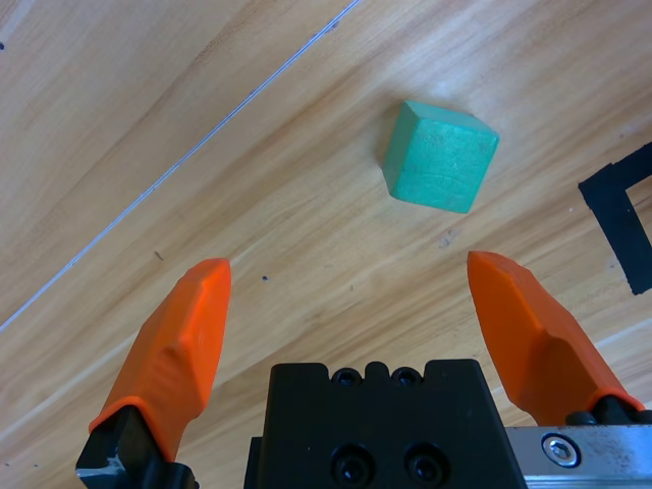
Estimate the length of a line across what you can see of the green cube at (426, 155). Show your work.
Real span ≈ 5.0 cm
Opposite edges: (389, 146), (486, 170)
Apparent span = √((486 - 389)² + (170 - 146)²) = 100 px
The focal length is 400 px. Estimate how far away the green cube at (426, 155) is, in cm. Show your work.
Depth = focal length · real span / apparent span = 400 · 5.0 / 100 = 20.0 cm
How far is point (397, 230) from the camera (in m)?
0.249
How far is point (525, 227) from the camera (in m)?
0.246
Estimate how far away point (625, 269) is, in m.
0.261
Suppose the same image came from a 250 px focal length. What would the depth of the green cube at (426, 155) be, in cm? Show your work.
Depth = focal length · real span / apparent span = 250 · 5.0 / 100 = 12.5 cm
